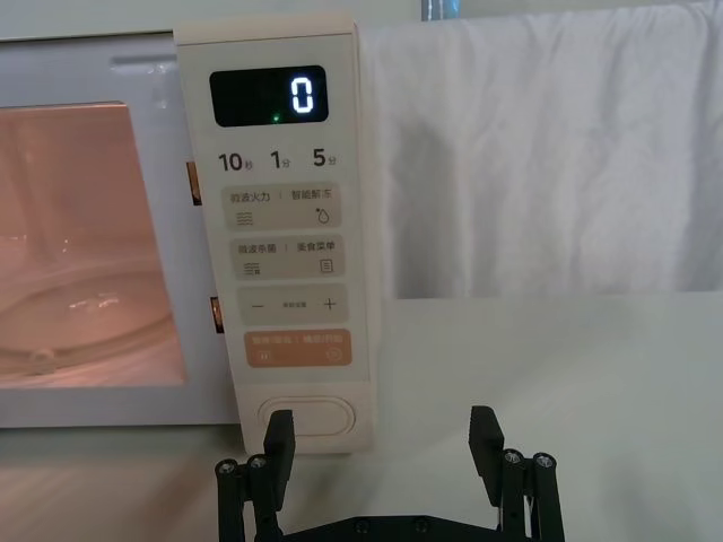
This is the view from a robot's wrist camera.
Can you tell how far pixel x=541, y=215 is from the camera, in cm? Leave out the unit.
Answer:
55.8
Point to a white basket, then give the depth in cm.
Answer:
No white basket in view.
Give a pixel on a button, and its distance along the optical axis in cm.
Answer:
x=306, y=417, 26.1 centimeters
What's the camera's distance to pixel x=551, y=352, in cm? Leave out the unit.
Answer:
39.0
